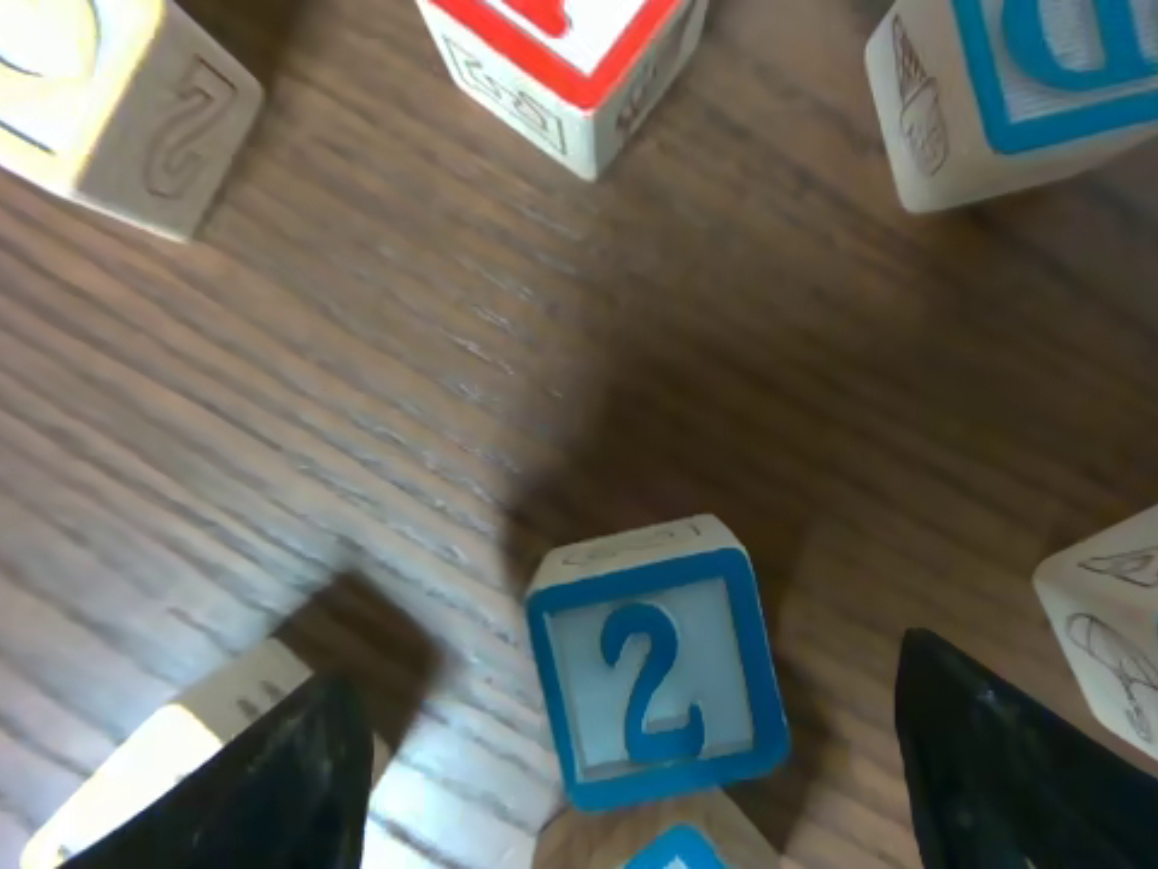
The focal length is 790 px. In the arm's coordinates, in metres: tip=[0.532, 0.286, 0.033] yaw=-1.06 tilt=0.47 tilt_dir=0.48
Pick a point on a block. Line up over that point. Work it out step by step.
Block: at (669, 725)
Where the gripper would land: (607, 706)
Error right in the image ≈ 0.008 m
Error up in the image ≈ -0.002 m
Image right, in the arm's axes = (cos(yaw), sin(yaw)) = (cos(-1.06), sin(-1.06)) = (0.489, -0.872)
Image up, in the arm's axes = (-sin(yaw), cos(yaw)) = (0.872, 0.489)
Move = error right * image right + error up * image up = 0.008 * (0.489, -0.872) + (-0.002) * (0.872, 0.489) = (0.002, -0.008) m
Goal = tip + move = (0.532, 0.286) + (0.002, -0.008) = (0.534, 0.278) m
Distance to move = sqrt(0.002^2 + (-0.008)^2) = 0.008 m
Lined up to begin with (within 0.02 m)? 0.008 < 0.02, so yes
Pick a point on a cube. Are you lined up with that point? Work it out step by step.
Cube: at (1021, 85)
Where the gripper would land: (607, 706)
Error right in the image ≈ 0.053 m
Error up in the image ≈ 0.079 m
Image right, in the arm's axes = (cos(yaw), sin(yaw)) = (cos(-1.06), sin(-1.06)) = (0.489, -0.872)
Image up, in the arm's axes = (-sin(yaw), cos(yaw)) = (0.872, 0.489)
Move = error right * image right + error up * image up = 0.053 * (0.489, -0.872) + 0.079 * (0.872, 0.489) = (0.095, -0.008) m
Goal = tip + move = (0.532, 0.286) + (0.095, -0.008) = (0.627, 0.278) m
Distance to move = sqrt(0.095^2 + (-0.008)^2) = 0.095 m
Lined up (within 0.02 m)? 0.095 >= 0.02, so no
